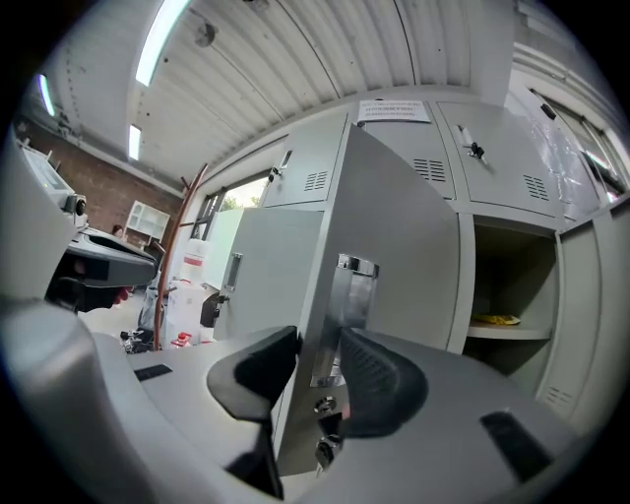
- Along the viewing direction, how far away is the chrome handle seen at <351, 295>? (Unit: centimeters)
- Approximately 11.5 centimeters.
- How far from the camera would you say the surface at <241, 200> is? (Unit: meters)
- Around 2.297 meters.
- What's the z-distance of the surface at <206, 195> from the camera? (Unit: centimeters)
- I'd estimate 318.3 centimeters.
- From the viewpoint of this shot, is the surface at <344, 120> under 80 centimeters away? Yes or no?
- yes
